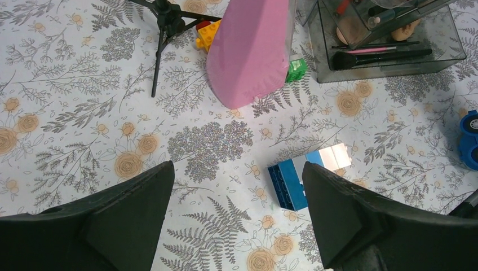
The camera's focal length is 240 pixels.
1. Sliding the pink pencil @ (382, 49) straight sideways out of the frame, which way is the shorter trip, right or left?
right
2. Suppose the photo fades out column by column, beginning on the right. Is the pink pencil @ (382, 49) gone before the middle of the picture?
yes
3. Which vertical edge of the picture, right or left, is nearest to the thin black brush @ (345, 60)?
right
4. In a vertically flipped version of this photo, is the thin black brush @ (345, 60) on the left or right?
right
